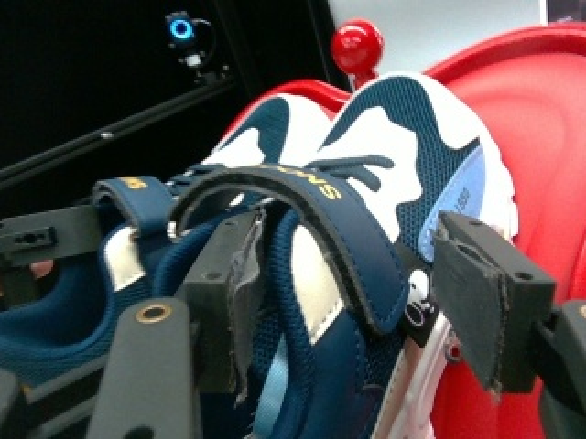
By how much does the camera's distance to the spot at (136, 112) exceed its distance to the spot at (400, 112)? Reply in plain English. Estimated 1006 millimetres.
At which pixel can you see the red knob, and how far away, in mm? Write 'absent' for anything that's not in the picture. (358, 44), 236 millimetres
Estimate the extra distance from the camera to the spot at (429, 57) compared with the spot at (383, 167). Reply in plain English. Roughly 1234 millimetres farther from the camera.
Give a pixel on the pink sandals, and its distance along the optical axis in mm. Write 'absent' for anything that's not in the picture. absent
